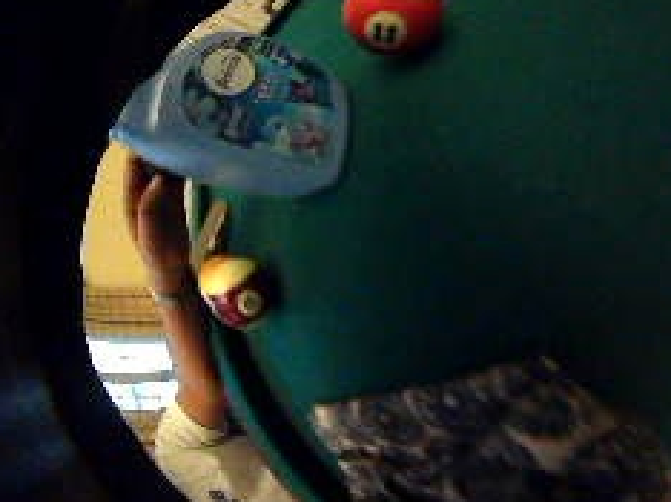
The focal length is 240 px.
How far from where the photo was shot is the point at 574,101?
50mm

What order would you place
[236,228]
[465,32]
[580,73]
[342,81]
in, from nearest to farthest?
[580,73] → [465,32] → [342,81] → [236,228]

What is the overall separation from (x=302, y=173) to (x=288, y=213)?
0.301 feet

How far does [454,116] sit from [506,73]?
1.63 inches

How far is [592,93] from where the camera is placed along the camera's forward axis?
0.041m

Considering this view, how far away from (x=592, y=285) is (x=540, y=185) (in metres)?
0.050

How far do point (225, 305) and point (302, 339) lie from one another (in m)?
0.069

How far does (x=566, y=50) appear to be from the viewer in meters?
0.045

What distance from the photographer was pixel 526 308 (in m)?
0.073

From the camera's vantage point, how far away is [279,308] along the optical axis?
22.6 centimetres

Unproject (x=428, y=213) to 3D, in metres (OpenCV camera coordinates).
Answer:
(0.047, -0.019, 0.112)

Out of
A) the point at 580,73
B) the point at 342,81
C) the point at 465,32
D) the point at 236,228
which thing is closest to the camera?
the point at 580,73

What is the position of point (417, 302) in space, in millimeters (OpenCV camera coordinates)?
(41, 28, 115)

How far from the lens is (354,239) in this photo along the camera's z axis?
5.98 inches

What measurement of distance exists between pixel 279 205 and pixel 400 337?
174 millimetres

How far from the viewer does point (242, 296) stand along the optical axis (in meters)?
0.182

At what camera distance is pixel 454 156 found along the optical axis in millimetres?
101

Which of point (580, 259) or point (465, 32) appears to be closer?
point (580, 259)

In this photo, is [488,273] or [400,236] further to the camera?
[400,236]

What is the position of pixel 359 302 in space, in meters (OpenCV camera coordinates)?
(0.014, 0.032, 0.146)

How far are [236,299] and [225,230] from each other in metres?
0.204

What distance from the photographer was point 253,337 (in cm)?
28.1

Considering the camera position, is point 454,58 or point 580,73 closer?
point 580,73
